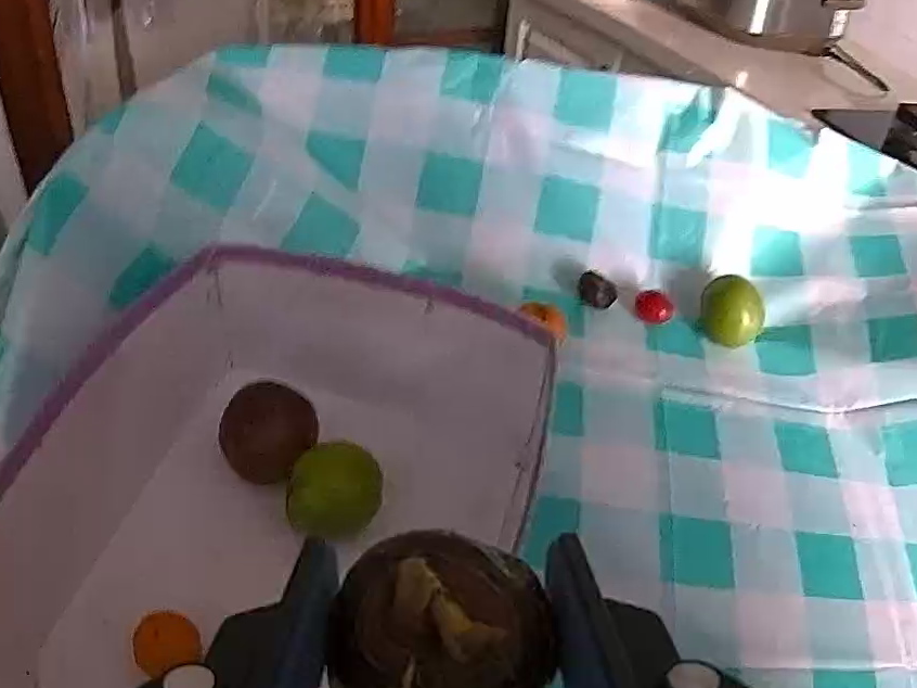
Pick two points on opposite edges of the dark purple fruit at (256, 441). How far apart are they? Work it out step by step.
True size ~ 6.6 cm
Edge pixels: (233, 472), (296, 389)
Size in the image = sqrt((296 - 233)**2 + (472 - 389)**2) = 104 px
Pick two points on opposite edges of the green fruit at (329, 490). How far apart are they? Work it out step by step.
True size ~ 5.7 cm
Edge pixels: (285, 490), (383, 490)
Size in the image = 383 - 285 = 98 px
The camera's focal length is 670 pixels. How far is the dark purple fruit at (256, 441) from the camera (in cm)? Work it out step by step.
Depth = focal length * true size / size in the image = 670 * 6.6 / 104 = 42.5 cm
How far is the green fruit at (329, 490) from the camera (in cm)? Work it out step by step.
Depth = focal length * true size / size in the image = 670 * 5.7 / 98 = 39.0 cm
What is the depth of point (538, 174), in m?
0.598
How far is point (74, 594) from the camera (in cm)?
36.0
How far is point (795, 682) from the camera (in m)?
0.360
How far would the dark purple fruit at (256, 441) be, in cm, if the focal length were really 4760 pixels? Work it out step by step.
Depth = focal length * true size / size in the image = 4760 * 6.6 / 104 = 302.1 cm
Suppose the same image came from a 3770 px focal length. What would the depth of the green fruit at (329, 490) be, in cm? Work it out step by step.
Depth = focal length * true size / size in the image = 3770 * 5.7 / 98 = 219.3 cm
